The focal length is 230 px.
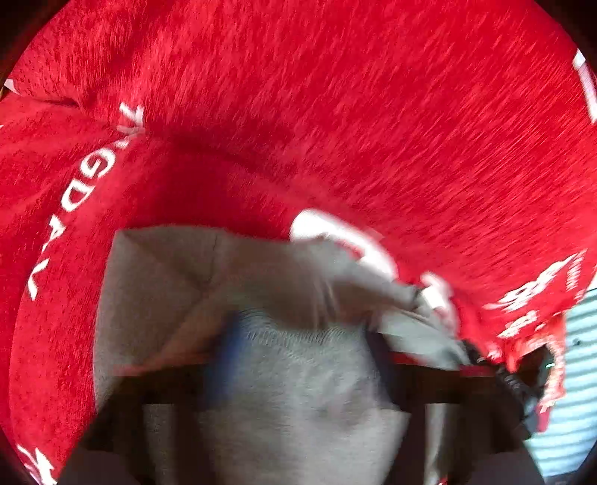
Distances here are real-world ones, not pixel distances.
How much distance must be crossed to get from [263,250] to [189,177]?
0.289ft

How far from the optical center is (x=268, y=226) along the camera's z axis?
194mm

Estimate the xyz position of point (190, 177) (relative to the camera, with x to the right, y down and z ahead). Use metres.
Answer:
(-0.091, -0.064, 0.167)

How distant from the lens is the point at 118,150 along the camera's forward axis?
5.40 inches

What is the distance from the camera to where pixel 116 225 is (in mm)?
138

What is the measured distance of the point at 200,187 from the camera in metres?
0.170

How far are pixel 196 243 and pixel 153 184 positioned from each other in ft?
0.220

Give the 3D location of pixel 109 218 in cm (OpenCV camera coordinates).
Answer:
(-15.4, -3.0, 13.6)

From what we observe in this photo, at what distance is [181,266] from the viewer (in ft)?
0.489

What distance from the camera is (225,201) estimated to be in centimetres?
17.8

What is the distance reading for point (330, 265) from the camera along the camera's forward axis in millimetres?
216

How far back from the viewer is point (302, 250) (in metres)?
0.205

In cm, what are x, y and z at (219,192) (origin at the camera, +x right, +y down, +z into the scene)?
(-6.7, -5.1, 17.5)

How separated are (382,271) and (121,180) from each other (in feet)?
0.909

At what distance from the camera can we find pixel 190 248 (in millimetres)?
156

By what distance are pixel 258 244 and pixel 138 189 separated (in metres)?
0.115
